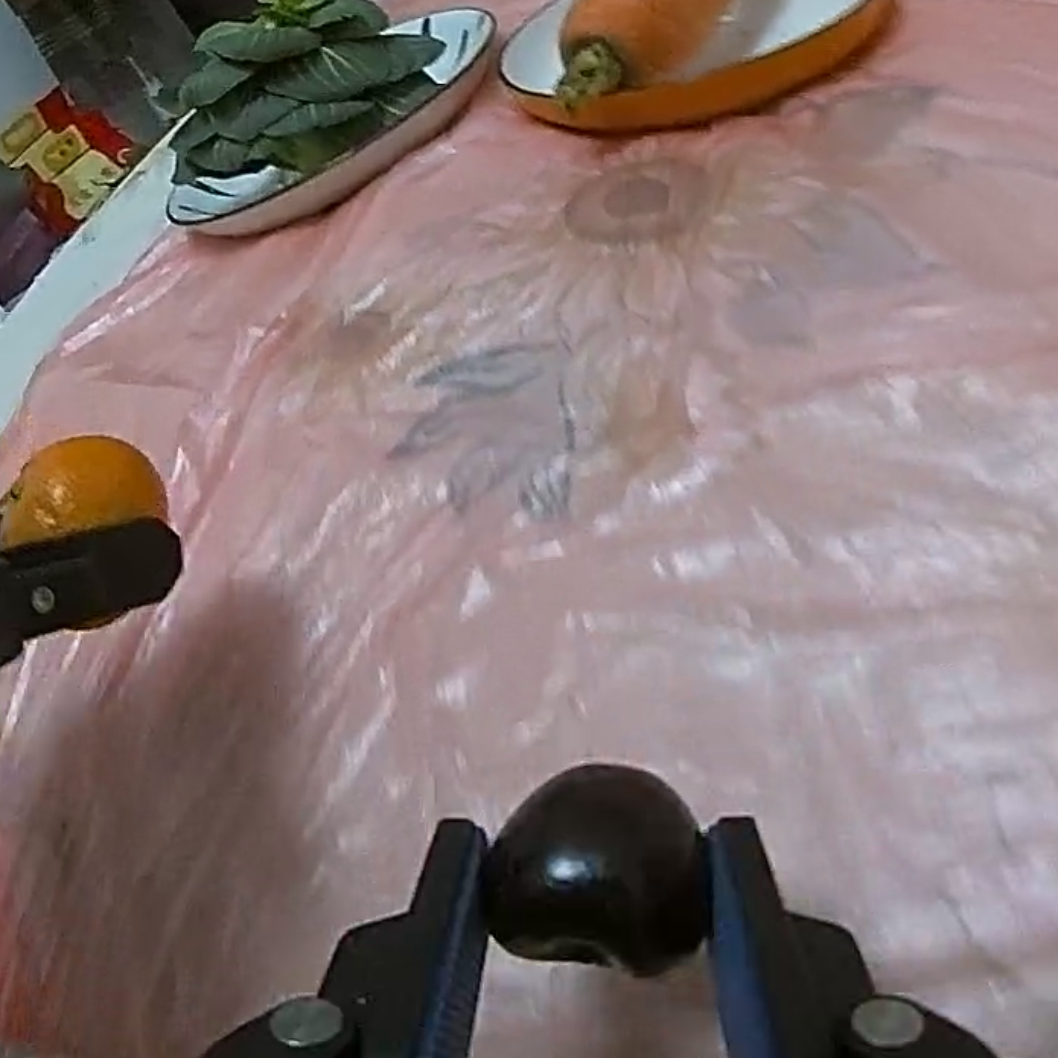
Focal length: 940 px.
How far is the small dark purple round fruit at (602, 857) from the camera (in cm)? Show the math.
Actual span ≈ 2.5 cm
Edge pixels: (588, 964), (616, 765)
Span in the image = √((616 − 588)² + (964 − 765)²) = 201 px
Depth = focal length × actual span ÷ span in the image = 940 × 2.5 ÷ 201 = 11.7 cm
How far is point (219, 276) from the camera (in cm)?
37.3
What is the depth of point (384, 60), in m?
0.368
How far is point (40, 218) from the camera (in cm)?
138.7
